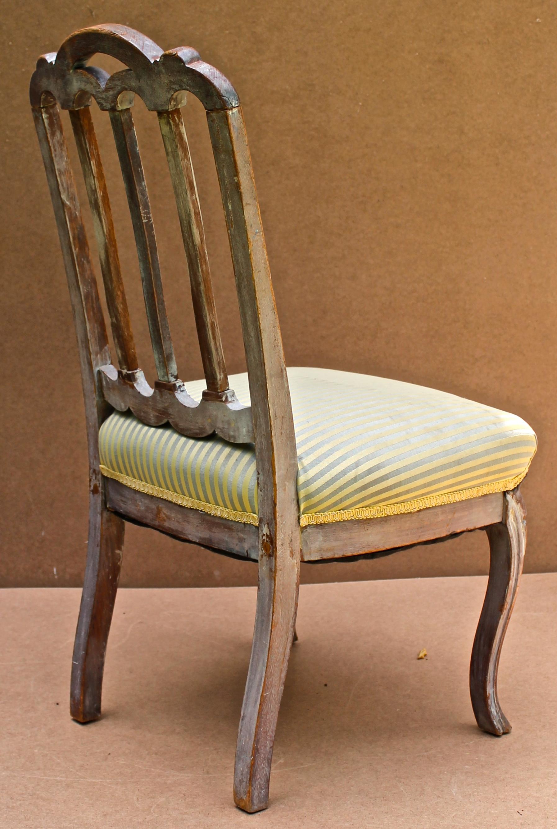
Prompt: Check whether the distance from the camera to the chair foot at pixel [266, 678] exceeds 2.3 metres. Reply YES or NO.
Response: NO.

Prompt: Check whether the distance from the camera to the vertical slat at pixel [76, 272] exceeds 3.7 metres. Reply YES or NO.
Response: NO.

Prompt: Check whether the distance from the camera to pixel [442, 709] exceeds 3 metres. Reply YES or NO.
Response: NO.

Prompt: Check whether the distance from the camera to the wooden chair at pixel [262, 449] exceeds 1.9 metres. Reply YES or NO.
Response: NO.

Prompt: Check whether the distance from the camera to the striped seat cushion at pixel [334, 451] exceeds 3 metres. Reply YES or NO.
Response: NO.

